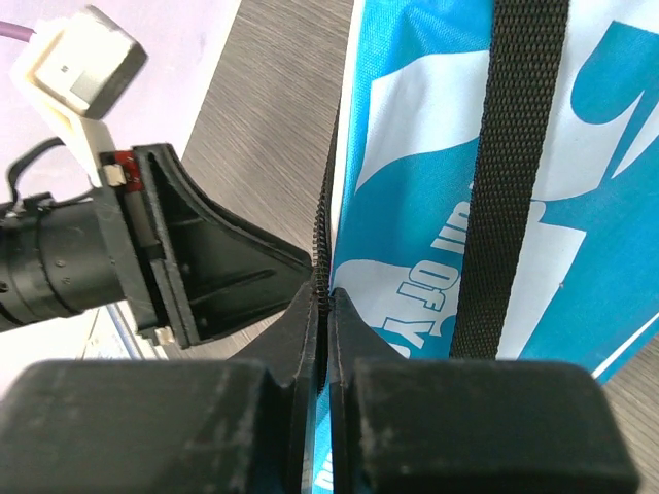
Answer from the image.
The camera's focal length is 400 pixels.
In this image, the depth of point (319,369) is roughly 4 in.
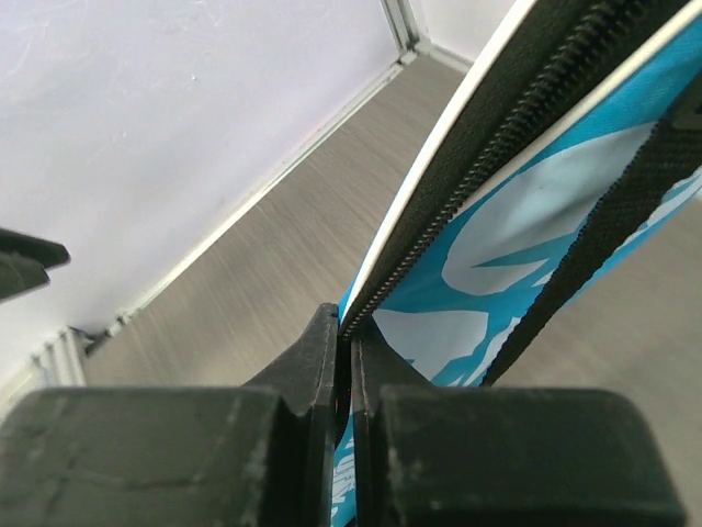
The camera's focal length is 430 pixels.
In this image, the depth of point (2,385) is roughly 27 in.
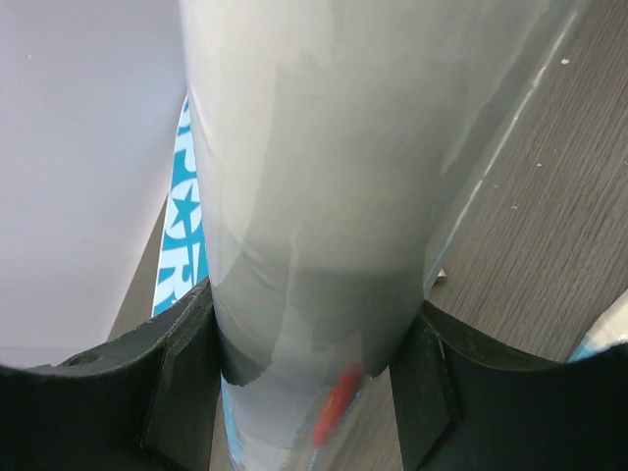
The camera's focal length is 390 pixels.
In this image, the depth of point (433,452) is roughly 3 in.
